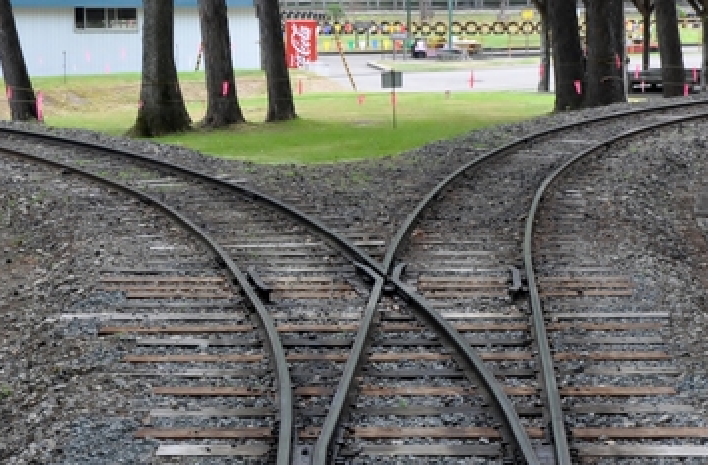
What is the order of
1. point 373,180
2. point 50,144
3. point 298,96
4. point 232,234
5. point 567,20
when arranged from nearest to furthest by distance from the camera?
point 232,234 < point 373,180 < point 50,144 < point 567,20 < point 298,96

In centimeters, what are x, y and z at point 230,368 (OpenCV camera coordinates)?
(-72, 79, 934)

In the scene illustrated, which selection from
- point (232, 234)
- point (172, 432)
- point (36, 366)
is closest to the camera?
point (172, 432)

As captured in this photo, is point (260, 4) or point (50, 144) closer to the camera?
point (50, 144)

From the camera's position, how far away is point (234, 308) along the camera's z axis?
10831 mm

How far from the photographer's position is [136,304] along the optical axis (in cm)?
1105

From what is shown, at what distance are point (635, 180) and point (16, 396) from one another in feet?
29.8

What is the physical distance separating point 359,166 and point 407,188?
99.0 inches

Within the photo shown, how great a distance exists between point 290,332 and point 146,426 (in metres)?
2.02

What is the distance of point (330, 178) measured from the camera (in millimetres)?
17740

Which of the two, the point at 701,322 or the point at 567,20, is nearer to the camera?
the point at 701,322

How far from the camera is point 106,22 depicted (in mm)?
56514

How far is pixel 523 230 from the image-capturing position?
44.1 feet

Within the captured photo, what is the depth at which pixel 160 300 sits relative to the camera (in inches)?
439

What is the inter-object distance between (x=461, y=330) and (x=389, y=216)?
14.8ft

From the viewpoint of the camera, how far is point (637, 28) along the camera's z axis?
7028 centimetres

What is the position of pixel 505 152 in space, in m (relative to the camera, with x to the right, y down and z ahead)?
(1.79, -0.94, 19.04)

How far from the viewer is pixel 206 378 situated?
9128 mm

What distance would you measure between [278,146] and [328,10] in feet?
170

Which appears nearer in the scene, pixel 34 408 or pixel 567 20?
pixel 34 408

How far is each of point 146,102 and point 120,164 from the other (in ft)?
25.2

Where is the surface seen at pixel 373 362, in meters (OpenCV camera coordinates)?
(0.12, 0.75, 9.33)

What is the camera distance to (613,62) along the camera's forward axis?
2905cm
